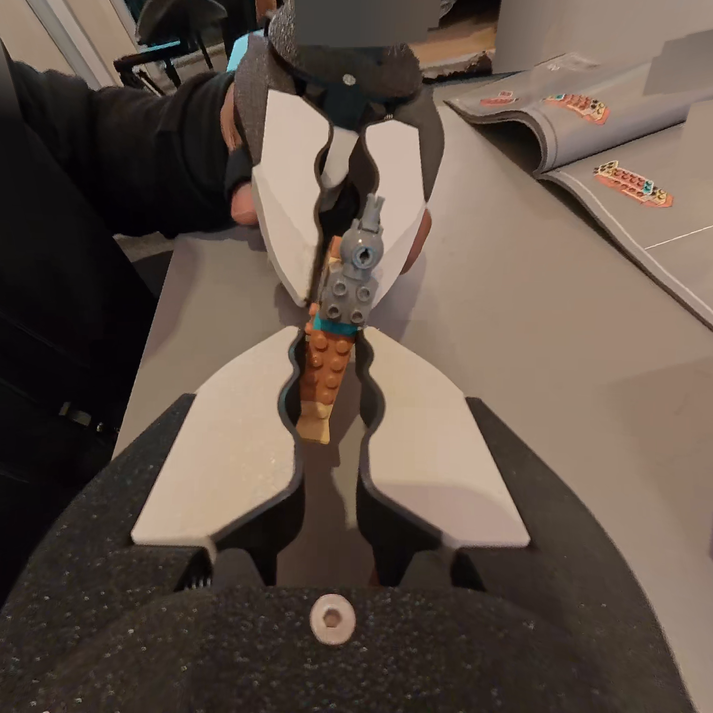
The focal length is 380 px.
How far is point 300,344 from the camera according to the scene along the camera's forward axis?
11.9 cm

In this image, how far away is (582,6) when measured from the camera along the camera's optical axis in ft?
1.447

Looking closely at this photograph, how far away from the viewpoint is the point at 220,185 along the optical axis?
284 mm

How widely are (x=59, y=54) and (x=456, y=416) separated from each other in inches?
148.00

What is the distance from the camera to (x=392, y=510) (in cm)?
6.8

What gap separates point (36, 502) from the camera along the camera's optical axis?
18.7 centimetres

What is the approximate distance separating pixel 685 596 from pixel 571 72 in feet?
1.328

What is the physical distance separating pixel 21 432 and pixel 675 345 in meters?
0.335

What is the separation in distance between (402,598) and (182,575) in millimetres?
33

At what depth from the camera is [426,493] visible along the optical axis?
0.072 metres

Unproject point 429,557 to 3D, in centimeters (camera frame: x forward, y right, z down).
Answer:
(6.1, 1.1, 3.2)

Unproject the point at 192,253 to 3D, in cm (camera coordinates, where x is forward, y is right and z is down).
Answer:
(32.2, -14.7, -9.0)

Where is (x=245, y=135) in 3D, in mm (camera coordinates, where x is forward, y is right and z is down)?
(144, -44, -86)

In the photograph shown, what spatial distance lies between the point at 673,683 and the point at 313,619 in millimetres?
47

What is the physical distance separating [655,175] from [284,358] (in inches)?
11.09

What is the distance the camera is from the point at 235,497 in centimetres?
6.8

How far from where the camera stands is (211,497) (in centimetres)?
6.7

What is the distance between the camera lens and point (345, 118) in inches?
7.04
